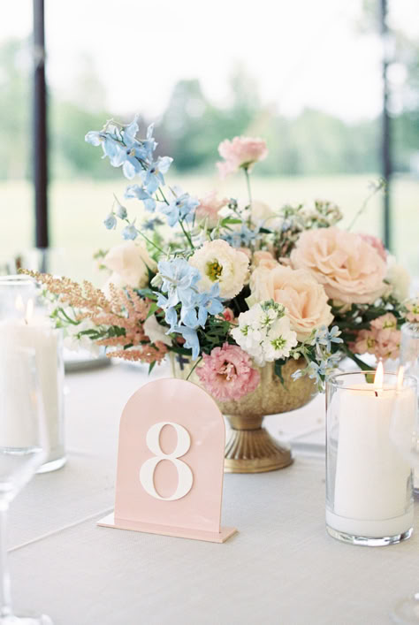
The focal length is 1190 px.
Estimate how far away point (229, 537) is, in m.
1.223
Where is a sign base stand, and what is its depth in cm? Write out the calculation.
Position in the image: (168, 529)
Edges: (97, 522), (232, 535)
Size in pixels = √((232 − 97)² + (535 − 522)²) = 136 px
Physical size ≈ 14.0 cm
Depth = focal length × physical size / size in pixels = 1190 × 14.0 / 136 = 122.5 cm
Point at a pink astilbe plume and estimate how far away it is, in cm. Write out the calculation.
Position in the image: (107, 316)
Edges: (24, 271), (165, 353)
Size in pixels = √((165 − 24)² + (353 − 271)²) = 163 px
Physical size ≈ 18.7 cm
Depth = focal length × physical size / size in pixels = 1190 × 18.7 / 163 = 136.5 cm
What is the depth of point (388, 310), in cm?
145.3
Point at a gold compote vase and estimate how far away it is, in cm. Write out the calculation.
Position in the image: (254, 412)
Edges: (248, 472), (268, 362)
Size in pixels = √((268 − 248)² + (472 − 362)²) = 112 px
Physical size ≈ 13.3 cm
Depth = focal length × physical size / size in pixels = 1190 × 13.3 / 112 = 141.3 cm
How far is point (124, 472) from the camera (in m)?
1.275
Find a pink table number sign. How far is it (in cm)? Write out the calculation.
Position in the image: (171, 463)
Edges: (169, 378), (171, 534)
Size in pixels = √((171 − 169)² + (534 − 378)²) = 156 px
Physical size ≈ 16.4 cm
Depth = focal length × physical size / size in pixels = 1190 × 16.4 / 156 = 125.1 cm
